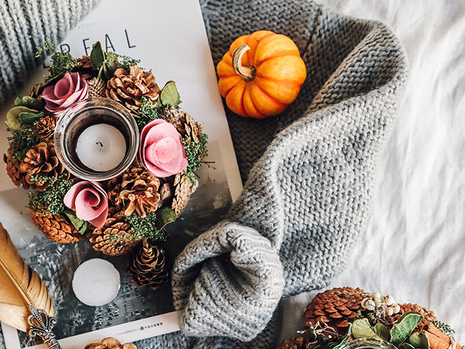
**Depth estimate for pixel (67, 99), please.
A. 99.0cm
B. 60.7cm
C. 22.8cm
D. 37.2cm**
B

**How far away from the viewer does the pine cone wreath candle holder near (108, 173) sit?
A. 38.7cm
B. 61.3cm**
B

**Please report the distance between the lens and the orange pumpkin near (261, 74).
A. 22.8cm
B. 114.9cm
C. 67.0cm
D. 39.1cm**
C

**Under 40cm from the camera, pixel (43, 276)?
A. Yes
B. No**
B

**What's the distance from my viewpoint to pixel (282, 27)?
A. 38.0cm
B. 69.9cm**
B

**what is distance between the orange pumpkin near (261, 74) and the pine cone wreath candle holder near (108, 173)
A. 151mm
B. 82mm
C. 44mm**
A

